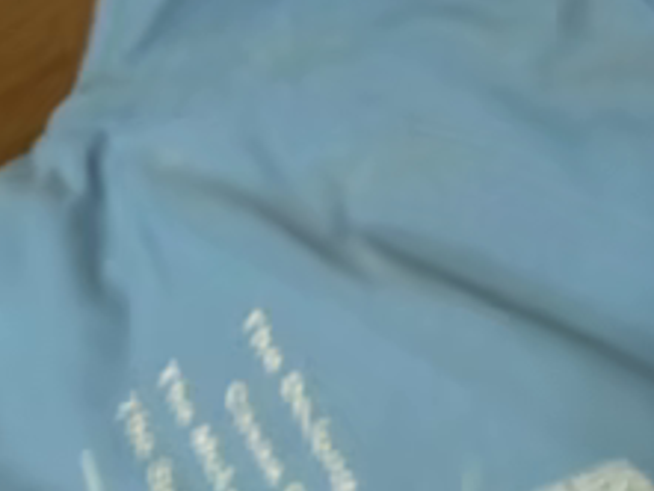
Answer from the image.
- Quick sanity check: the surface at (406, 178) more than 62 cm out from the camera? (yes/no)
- No
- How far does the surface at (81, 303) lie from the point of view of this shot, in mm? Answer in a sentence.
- Measured from the camera, the surface at (81, 303) is 338 mm away.
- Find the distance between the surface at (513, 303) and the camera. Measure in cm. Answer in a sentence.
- From the viewpoint of this photo, the surface at (513, 303) is 27.7 cm away.
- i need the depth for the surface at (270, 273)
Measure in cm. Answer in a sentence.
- The estimated depth of the surface at (270, 273) from the camera is 30.6 cm.
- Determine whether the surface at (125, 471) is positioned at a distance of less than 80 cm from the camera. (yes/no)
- Yes
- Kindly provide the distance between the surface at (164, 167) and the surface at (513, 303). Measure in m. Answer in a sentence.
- The straight-line distance between the surface at (164, 167) and the surface at (513, 303) is 0.130 m.
